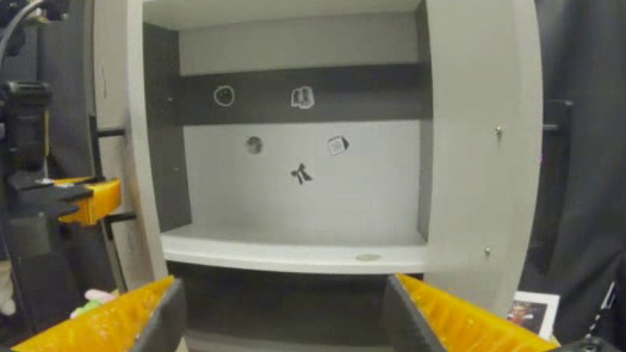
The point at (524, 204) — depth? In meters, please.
Approx. 0.197 meters.
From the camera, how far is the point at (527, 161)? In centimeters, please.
Approx. 19.3 centimeters.
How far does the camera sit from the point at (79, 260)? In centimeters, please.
Approx. 102.0 centimeters.
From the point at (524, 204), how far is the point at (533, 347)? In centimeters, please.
Approx. 12.9 centimeters.
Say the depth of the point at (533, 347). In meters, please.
Approx. 0.088 meters.
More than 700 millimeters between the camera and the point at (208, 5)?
No.
